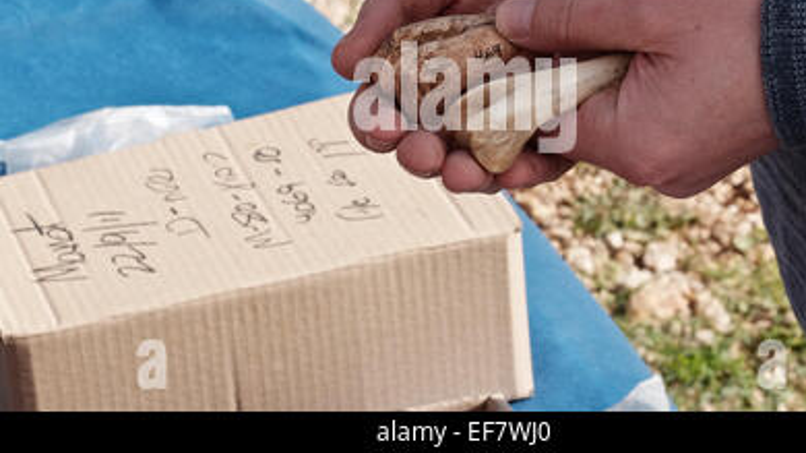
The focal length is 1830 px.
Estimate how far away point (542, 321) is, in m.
0.98
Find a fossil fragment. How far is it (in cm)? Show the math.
Position in the image: (505, 89)
Opposite edges: (377, 54), (579, 104)
Span in the image = sqrt((579 - 377)^2 + (104 - 54)^2) = 208 px
Physical span: about 8.6 cm
Depth = focal length * physical span / span in the image = 1830 * 8.6 / 208 = 75.7 cm
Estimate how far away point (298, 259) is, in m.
0.85
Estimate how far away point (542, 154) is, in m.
0.77
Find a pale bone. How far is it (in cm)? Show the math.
Position in the image: (523, 108)
Opposite edges: (455, 139), (631, 56)
Span in the image = sqrt((631 - 455)^2 + (139 - 56)^2) = 195 px
Physical span: about 7.9 cm
Depth = focal length * physical span / span in the image = 1830 * 7.9 / 195 = 74.1 cm
